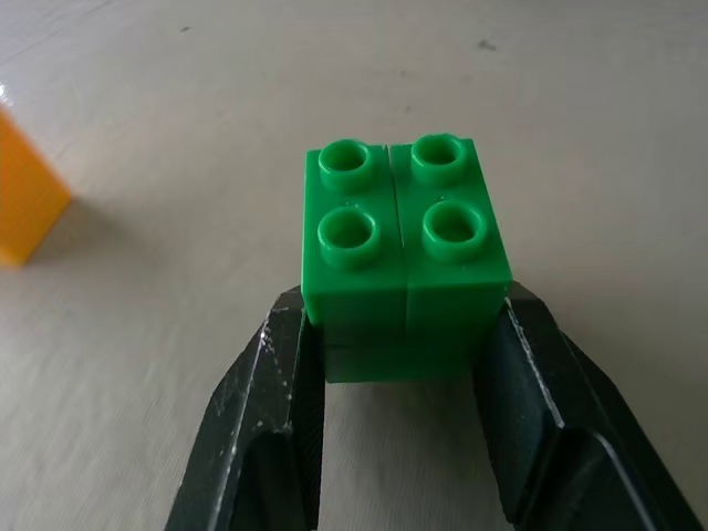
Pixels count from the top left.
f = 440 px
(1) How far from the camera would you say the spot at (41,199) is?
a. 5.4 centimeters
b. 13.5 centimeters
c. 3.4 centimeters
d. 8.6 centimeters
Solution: b.
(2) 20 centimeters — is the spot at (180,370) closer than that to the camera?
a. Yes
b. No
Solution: a.
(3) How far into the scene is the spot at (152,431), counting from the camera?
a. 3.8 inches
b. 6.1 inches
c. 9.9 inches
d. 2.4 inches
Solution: a.
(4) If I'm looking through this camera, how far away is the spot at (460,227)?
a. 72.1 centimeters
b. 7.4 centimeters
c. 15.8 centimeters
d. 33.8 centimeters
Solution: b.
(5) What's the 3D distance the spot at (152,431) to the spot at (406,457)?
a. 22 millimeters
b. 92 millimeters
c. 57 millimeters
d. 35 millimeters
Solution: c.
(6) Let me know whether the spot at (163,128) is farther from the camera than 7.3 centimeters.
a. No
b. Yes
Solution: b.
